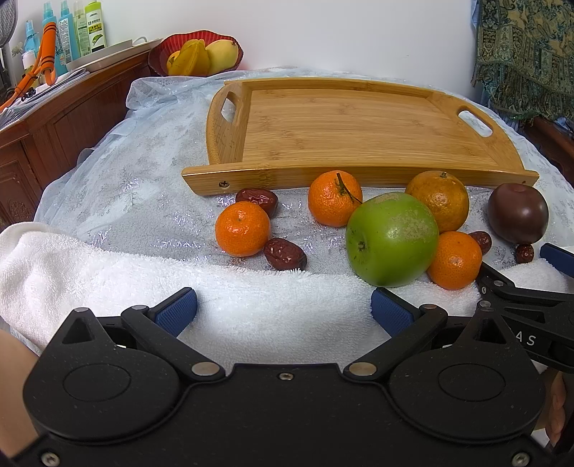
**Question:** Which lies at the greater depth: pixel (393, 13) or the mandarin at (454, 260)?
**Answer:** Pixel (393, 13).

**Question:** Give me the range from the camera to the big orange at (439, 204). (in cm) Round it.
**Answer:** 16 cm.

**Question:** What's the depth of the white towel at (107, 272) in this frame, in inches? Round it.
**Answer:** 6 in.

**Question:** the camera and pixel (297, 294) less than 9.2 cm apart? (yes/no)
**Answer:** No.

